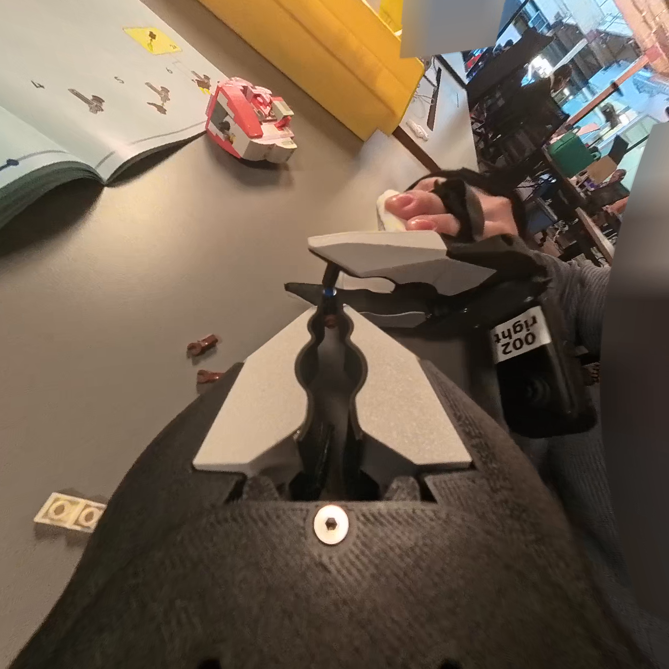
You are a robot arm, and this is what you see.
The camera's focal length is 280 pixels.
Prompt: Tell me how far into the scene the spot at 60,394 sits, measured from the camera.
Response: 4.1 inches

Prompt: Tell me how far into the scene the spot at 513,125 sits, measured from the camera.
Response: 144.1 inches

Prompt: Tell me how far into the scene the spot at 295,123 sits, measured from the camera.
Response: 11.9 inches

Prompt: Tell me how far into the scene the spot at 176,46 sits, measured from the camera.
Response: 9.5 inches

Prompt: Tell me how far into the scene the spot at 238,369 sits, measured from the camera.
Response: 3.6 inches

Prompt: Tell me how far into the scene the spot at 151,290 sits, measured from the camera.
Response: 5.5 inches

